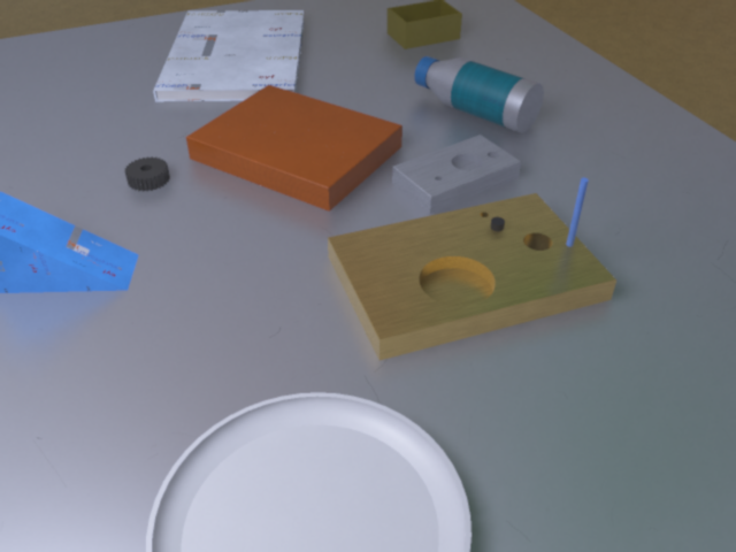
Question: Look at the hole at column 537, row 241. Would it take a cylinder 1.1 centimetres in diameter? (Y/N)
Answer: Y

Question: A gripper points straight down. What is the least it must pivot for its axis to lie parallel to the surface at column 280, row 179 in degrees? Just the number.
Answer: 0

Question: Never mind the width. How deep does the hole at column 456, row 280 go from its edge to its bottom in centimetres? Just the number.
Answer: 1.1

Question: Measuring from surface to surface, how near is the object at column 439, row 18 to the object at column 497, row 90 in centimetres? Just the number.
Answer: 9.8

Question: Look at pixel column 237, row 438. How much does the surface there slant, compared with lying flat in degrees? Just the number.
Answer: 26

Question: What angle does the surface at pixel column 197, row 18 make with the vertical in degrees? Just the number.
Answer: 90

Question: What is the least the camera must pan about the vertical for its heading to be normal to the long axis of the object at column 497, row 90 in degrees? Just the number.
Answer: 40

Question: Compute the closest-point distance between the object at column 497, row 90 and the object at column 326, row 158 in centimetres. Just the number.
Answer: 7.7

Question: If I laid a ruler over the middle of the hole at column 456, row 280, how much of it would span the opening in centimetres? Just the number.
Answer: 5.3

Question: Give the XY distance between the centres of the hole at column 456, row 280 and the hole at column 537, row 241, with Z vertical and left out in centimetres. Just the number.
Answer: 7.8

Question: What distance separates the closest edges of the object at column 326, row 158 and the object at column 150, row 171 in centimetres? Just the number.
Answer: 2.6

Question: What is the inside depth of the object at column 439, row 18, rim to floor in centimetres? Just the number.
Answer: 2.8

